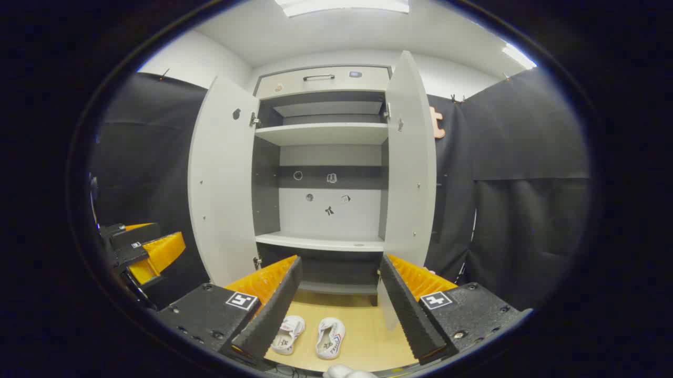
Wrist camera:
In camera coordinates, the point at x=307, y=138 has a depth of 0.67 m.
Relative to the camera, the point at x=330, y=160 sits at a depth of 0.78 m.
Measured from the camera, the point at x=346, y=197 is 0.78 m away.
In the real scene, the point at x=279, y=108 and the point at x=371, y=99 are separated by 0.39 m, point to point.
